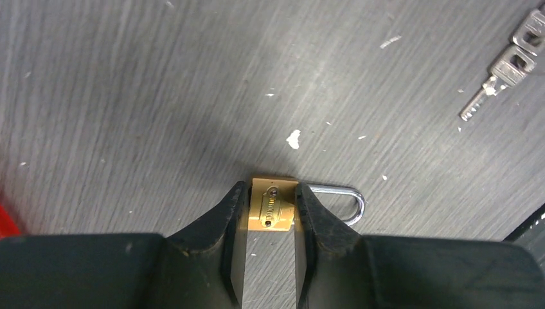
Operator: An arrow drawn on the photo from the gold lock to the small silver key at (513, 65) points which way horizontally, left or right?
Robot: right
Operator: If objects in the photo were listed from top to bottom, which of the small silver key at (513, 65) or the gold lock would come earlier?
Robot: the small silver key
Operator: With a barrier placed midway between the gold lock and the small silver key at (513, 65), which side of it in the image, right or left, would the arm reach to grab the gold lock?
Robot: left
